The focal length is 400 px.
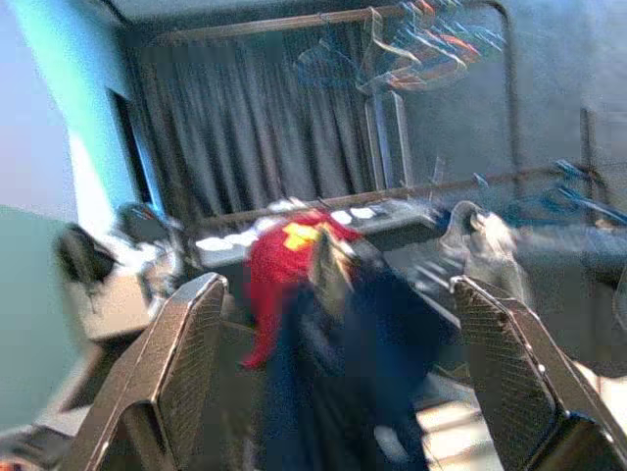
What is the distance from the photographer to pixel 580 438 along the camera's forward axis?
6.6cm

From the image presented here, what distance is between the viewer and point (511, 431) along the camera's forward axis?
0.08 meters

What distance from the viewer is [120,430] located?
65 mm

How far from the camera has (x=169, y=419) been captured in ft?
0.24

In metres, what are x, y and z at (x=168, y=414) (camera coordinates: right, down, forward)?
(-0.027, 0.033, 0.072)

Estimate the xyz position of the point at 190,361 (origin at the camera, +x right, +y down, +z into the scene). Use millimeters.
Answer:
(-26, 27, 82)

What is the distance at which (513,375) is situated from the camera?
80 mm

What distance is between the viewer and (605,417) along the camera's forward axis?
64mm

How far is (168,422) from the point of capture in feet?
0.23

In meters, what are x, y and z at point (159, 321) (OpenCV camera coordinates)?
(-0.034, 0.019, 0.084)

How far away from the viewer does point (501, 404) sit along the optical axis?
8.3 centimetres

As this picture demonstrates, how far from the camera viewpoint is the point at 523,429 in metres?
0.08
